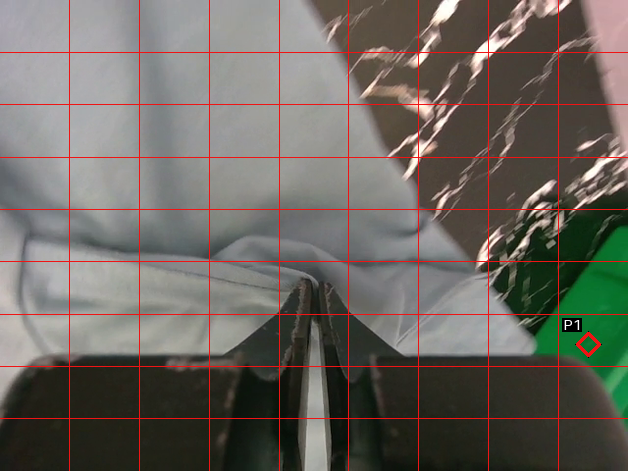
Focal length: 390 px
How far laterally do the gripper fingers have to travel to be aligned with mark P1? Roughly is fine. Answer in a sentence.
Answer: The left-right offset of mark P1 with respect to the end effector is 7 in to the right.
